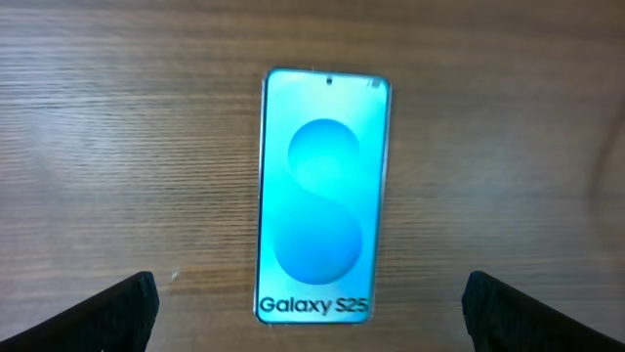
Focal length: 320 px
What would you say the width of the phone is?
7.1 centimetres
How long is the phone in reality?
14.5 centimetres
